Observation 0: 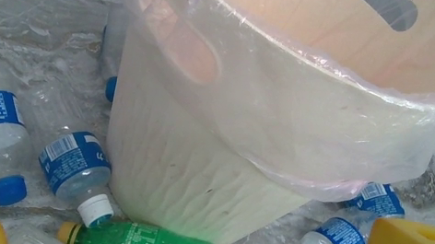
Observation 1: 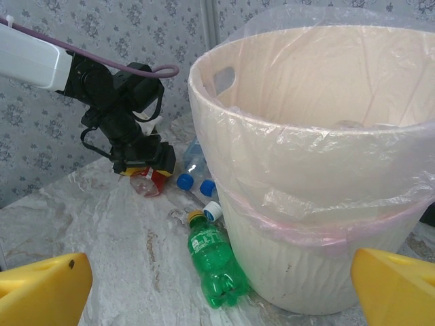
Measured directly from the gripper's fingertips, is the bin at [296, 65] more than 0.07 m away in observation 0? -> yes
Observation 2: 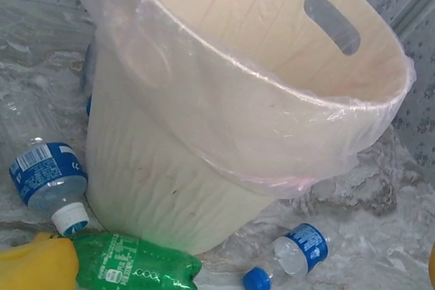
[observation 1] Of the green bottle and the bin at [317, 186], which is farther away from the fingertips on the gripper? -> the green bottle
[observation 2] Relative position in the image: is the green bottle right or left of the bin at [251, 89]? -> left
